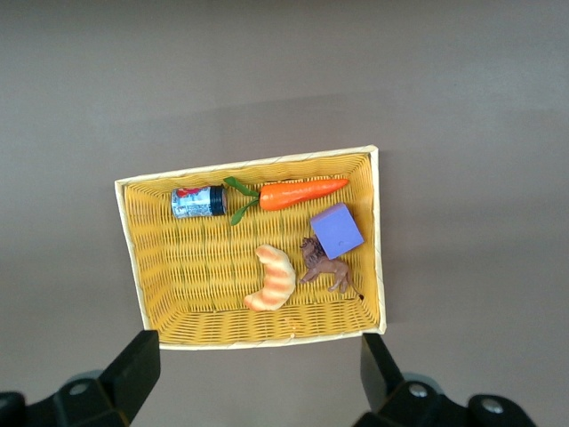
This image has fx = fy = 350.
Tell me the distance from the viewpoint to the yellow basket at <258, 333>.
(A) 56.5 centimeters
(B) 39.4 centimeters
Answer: (A) 56.5 centimeters
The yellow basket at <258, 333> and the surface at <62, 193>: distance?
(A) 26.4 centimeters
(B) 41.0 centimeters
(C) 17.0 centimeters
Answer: (B) 41.0 centimeters
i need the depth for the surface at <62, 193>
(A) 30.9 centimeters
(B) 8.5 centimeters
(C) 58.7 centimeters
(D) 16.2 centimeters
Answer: (C) 58.7 centimeters
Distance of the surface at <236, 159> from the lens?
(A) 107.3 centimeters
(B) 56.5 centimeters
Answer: (B) 56.5 centimeters
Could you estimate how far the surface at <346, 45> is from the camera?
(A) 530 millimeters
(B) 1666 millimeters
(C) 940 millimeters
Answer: (A) 530 millimeters
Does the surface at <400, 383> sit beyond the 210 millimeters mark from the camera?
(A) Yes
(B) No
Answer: (B) No
